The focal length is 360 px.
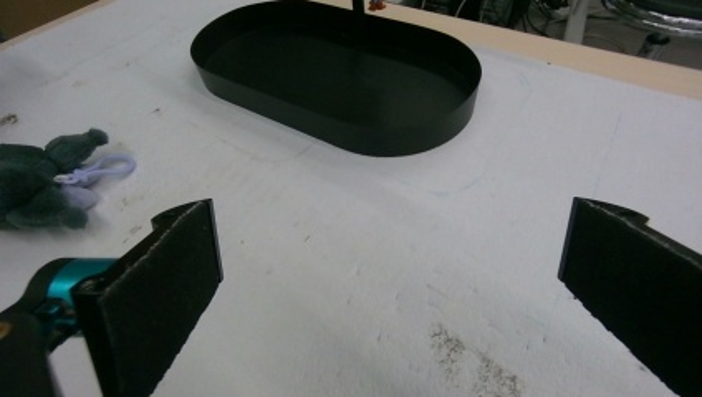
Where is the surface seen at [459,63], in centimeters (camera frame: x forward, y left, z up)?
(32.5, -9.9, 12.3)

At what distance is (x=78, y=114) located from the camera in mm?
357

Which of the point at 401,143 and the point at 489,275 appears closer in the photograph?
the point at 489,275

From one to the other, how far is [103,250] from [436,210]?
23.1 centimetres

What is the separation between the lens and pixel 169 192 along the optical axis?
276 millimetres

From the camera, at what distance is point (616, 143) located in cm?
27.2

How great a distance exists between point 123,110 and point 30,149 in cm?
10.5

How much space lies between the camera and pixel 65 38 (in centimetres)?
47.1

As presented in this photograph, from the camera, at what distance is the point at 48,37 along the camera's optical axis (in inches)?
18.79

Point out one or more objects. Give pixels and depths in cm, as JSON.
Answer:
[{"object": "little purple clip", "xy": [98, 171], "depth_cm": 28.1}]

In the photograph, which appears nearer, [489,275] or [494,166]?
[489,275]

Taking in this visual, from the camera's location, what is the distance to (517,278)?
0.687ft

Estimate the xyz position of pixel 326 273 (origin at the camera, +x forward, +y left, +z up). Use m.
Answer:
(0.220, 0.014, -0.045)

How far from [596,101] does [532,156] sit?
0.311ft

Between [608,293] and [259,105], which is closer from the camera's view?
[608,293]

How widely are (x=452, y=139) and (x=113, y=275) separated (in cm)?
26.4

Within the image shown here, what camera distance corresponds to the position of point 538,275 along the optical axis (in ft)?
0.69

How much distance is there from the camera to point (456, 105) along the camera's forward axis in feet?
1.00
